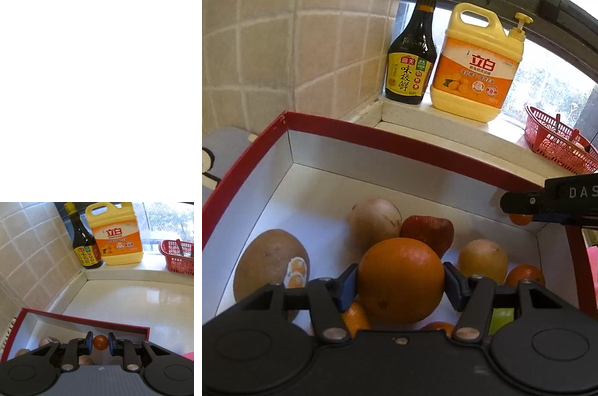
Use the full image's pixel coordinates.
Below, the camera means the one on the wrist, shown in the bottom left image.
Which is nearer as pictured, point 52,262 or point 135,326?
point 135,326

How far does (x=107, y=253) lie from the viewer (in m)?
0.343

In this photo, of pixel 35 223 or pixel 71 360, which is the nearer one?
pixel 71 360

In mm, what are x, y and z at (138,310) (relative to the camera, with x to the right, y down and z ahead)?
(106, 27, 268)

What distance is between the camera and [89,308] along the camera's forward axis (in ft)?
1.097

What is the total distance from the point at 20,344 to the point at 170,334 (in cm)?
38.0

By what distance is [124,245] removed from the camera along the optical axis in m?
0.303

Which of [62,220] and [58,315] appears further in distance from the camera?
[62,220]

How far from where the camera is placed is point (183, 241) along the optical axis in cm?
24.9

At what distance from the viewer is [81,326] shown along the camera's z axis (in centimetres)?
19.3

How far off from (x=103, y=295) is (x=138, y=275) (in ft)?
0.434

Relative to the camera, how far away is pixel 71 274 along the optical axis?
39.7cm

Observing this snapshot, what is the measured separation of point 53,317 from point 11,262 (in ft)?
0.621

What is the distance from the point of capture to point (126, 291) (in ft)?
1.087

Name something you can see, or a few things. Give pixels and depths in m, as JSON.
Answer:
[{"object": "tiled wall", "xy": [18, 254], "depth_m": 0.221}, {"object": "small orange-red fruit", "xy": [100, 342], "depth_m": 0.119}, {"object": "red basket", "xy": [190, 260], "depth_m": 0.194}]

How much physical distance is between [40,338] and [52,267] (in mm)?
218

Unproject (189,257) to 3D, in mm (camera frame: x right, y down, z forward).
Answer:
(231, -110, 191)

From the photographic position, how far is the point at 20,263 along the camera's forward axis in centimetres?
23.3
